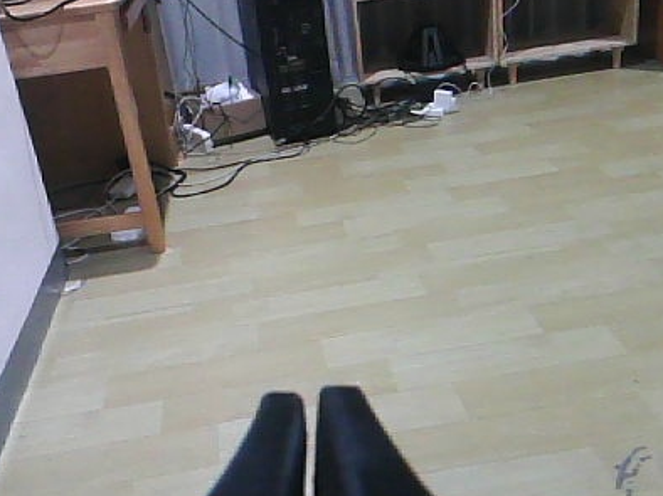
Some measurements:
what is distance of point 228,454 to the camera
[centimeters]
156.4 cm
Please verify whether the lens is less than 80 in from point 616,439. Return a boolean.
true
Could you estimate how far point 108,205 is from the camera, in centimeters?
279.8 cm
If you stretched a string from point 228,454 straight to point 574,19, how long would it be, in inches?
117.2 in
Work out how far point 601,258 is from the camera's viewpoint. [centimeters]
209.9 cm
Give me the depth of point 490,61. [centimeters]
350.8 cm
